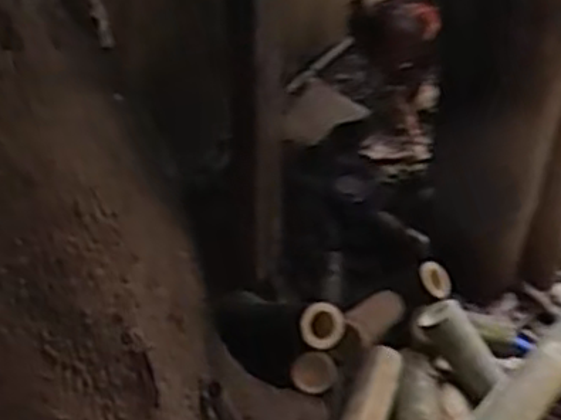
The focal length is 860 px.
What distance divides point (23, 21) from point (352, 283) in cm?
135.1

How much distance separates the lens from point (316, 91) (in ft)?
7.346

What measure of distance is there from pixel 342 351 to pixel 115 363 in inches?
23.68

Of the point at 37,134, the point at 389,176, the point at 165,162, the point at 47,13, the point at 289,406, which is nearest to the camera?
the point at 37,134

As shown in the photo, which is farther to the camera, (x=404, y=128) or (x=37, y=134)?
(x=404, y=128)

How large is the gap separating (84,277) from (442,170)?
1595mm

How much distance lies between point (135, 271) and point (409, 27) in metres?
1.703

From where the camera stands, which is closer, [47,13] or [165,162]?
[47,13]

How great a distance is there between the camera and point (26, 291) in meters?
0.611

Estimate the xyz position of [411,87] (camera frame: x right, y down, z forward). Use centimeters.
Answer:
(36.8, -34.5, 243.7)

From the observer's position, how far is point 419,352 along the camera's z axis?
4.301 ft

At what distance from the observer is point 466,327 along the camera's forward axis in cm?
125.4

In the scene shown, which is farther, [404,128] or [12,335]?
[404,128]

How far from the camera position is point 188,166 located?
73.86 inches

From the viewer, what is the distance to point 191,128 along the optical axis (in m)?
1.830

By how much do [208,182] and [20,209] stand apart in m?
1.319

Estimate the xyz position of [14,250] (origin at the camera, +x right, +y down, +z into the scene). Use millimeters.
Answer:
(-181, 28, 591)

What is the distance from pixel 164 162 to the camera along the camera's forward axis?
37.41 inches

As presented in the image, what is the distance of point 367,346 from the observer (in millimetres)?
1255

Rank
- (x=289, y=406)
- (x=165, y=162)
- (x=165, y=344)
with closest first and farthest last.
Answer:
(x=165, y=344) → (x=165, y=162) → (x=289, y=406)

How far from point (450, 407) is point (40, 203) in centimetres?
79.8

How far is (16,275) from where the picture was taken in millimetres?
600

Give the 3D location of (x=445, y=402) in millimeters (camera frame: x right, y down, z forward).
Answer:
(236, 275, 1226)
